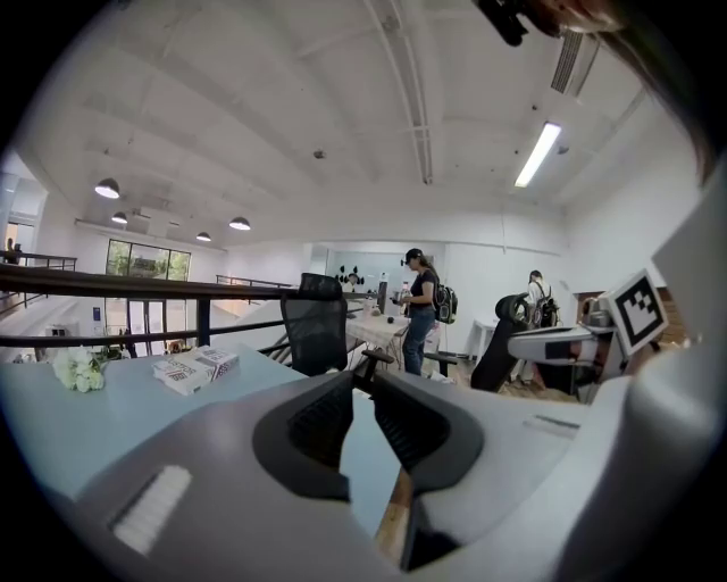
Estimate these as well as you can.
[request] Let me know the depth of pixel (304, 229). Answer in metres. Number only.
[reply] 4.20
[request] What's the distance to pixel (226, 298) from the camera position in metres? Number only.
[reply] 0.71
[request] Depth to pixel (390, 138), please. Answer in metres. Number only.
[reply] 2.29
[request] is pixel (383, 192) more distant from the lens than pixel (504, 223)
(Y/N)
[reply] Y
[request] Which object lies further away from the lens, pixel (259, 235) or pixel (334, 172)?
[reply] pixel (259, 235)
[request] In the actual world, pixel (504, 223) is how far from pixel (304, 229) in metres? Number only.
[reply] 4.60
